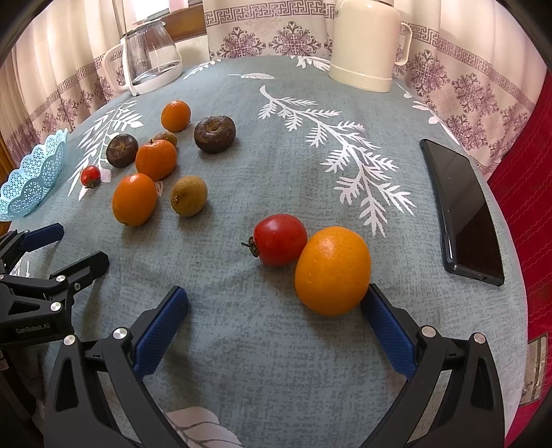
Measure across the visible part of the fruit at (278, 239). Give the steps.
Actual size ~ 3.0 cm
Edge pixels: (261, 261), (296, 218)
Size in the image = sqrt((296 - 261)**2 + (261 - 218)**2) = 55 px
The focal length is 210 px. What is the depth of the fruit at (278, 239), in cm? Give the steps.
Distance from the camera = focal length * actual size / size in the image = 210 * 3.0 / 55 = 11.5 cm
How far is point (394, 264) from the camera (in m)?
0.115
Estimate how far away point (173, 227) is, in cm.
13.8
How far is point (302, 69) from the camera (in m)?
0.340
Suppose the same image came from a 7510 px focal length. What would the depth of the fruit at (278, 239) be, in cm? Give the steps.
Distance from the camera = focal length * actual size / size in the image = 7510 * 3.0 / 55 = 409.6 cm
